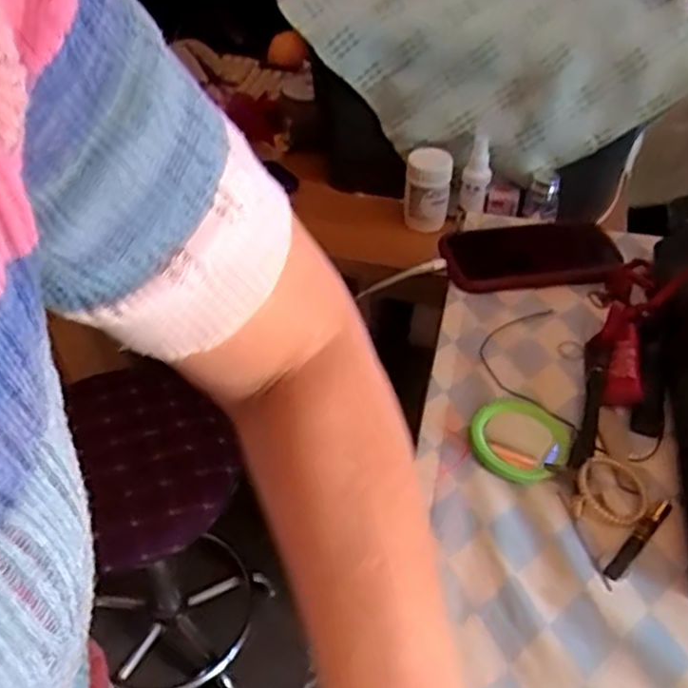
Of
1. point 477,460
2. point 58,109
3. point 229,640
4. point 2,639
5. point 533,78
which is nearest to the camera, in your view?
point 2,639

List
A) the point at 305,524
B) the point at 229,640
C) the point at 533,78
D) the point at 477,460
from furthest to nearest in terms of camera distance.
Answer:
the point at 229,640, the point at 533,78, the point at 477,460, the point at 305,524

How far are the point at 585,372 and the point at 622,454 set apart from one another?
0.282 ft

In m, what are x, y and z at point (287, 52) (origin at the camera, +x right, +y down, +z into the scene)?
(-0.099, -0.513, 1.283)

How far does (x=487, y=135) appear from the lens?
89.3 cm

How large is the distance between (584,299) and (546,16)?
366 mm

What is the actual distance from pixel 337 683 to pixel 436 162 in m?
0.706

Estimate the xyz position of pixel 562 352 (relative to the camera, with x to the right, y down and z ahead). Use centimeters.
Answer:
(17.7, 0.7, 59.1)

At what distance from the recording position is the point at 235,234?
259 mm

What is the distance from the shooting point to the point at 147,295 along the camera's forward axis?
0.796 ft

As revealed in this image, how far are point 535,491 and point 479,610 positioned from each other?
9.6 centimetres

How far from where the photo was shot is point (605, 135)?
33.56 inches

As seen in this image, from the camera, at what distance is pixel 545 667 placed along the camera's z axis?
1.296 ft

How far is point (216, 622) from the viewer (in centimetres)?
123.8

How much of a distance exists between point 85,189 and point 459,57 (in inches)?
28.83

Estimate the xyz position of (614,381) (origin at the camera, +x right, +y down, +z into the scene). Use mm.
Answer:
(202, 28, 545)

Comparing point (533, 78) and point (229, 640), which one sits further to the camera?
point (229, 640)

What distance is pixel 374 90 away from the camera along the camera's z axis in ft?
2.965

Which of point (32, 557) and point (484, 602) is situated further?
point (484, 602)

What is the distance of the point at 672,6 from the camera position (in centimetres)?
80.5

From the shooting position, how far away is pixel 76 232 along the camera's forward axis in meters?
0.219

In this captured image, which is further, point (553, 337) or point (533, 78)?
point (533, 78)

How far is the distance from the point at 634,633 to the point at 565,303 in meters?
0.301
